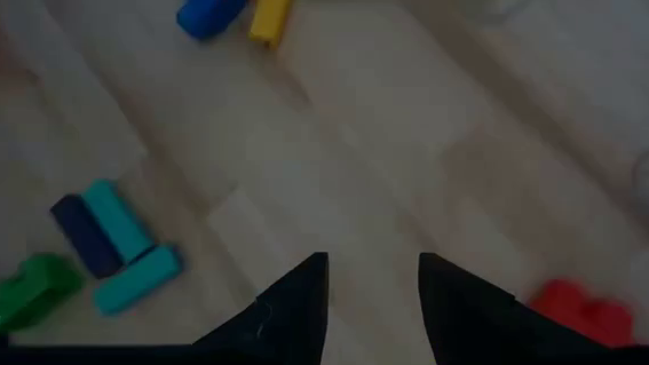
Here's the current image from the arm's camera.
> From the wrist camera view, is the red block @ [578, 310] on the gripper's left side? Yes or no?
No.
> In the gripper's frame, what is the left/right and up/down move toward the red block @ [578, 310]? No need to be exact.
Right: 15 cm; down: 10 cm.
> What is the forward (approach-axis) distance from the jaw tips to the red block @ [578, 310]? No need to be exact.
11 cm.
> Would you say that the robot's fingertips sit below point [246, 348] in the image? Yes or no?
No.
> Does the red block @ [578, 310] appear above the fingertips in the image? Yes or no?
No.
